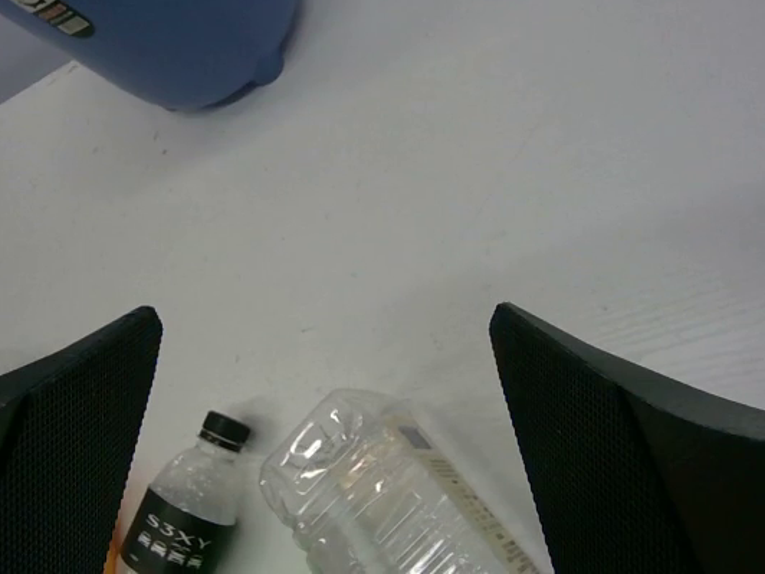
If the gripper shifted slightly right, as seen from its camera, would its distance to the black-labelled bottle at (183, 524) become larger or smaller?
larger

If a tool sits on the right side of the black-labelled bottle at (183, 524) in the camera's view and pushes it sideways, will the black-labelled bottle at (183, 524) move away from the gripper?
yes

